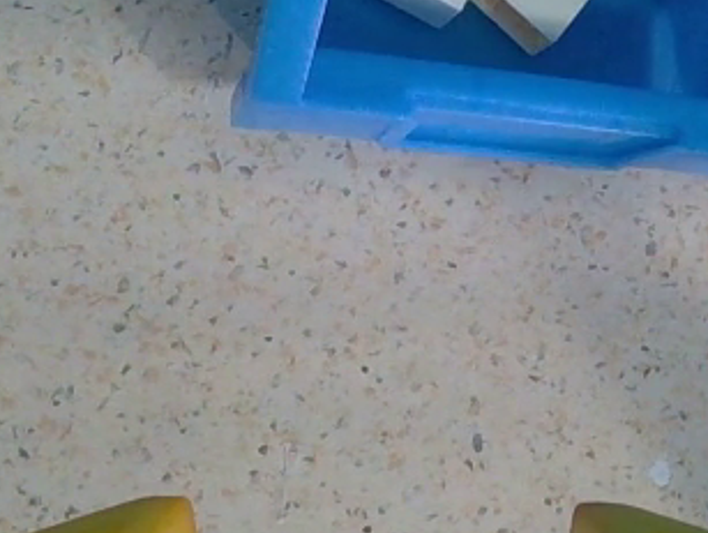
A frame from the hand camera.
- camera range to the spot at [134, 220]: 249 mm
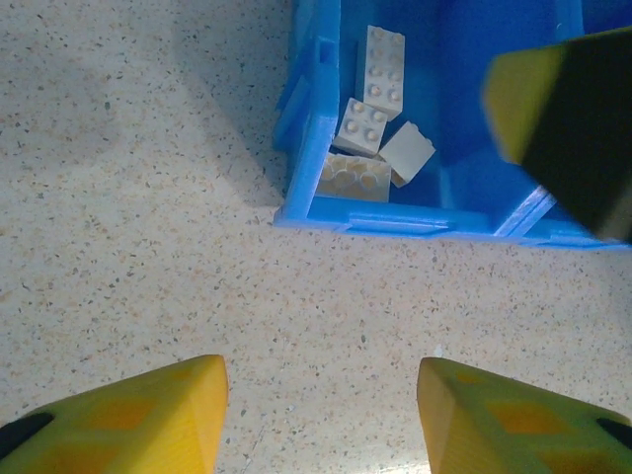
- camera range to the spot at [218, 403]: 88 mm
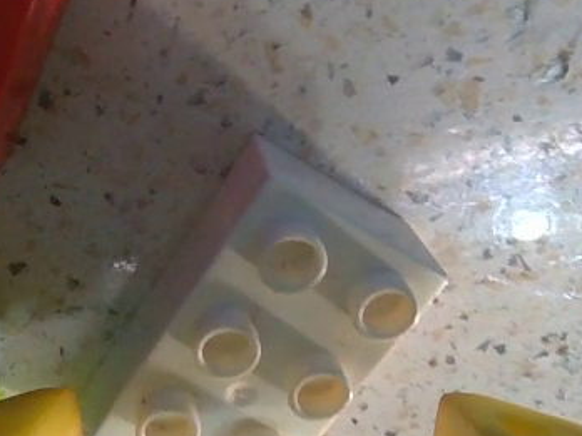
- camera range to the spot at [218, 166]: 103 mm
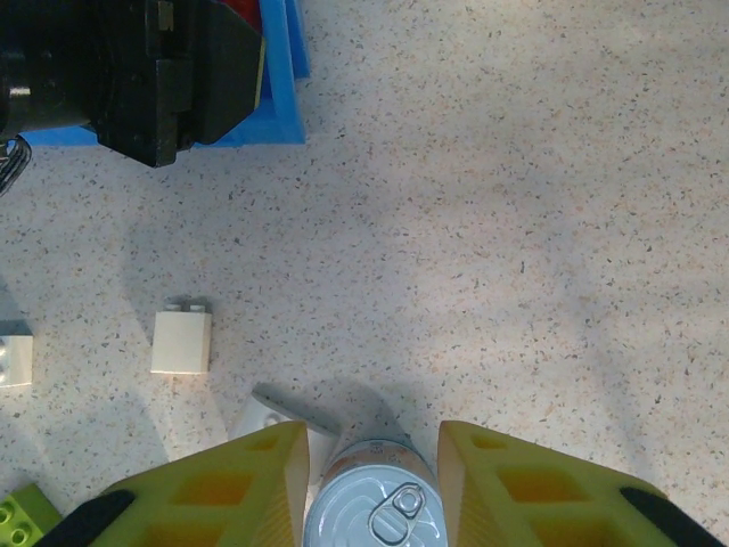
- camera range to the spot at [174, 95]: 171 mm
